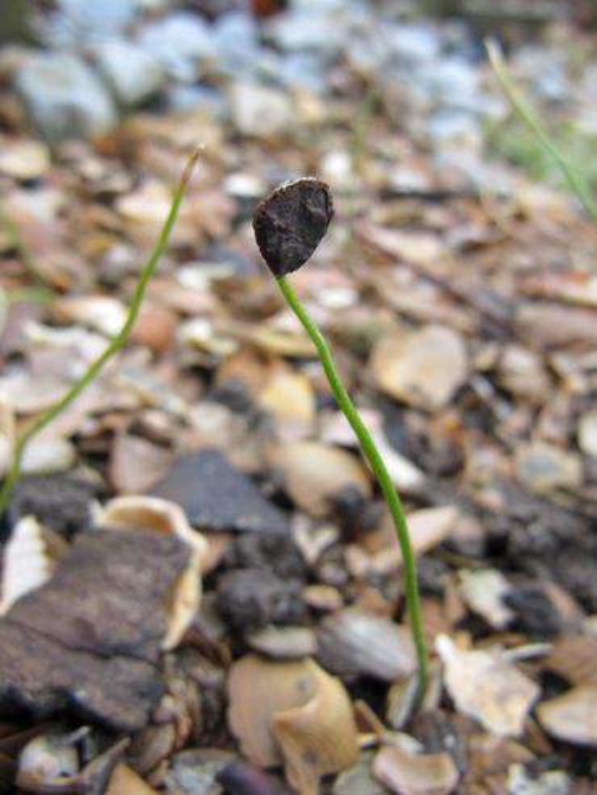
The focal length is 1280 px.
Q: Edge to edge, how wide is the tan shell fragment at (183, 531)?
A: 0.011 m
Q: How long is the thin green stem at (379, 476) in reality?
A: 0.029 m
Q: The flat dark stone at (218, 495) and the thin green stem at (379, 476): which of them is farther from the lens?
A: the flat dark stone
